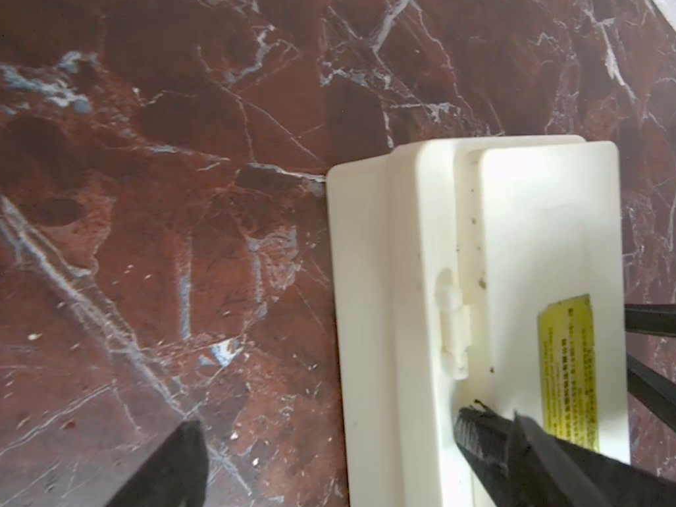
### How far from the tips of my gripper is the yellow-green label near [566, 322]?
0.102 m

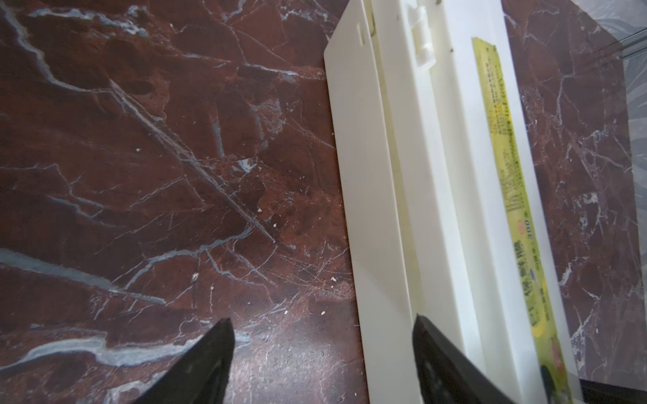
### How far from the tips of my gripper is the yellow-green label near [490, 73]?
0.162 m

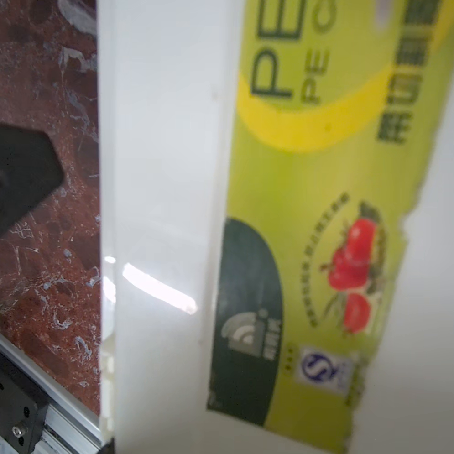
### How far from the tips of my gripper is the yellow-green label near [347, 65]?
0.094 m

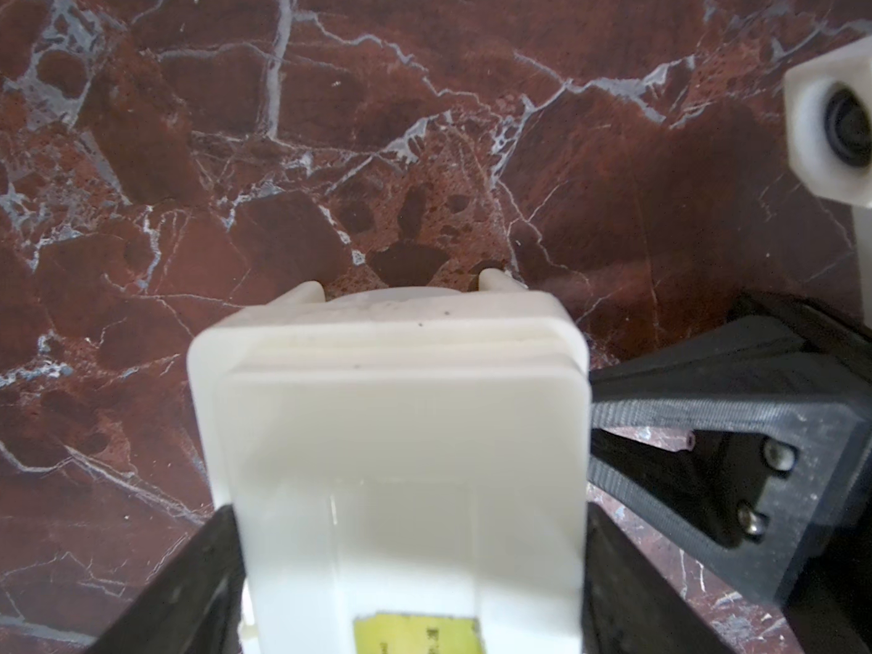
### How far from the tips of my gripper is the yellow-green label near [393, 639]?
0.020 m

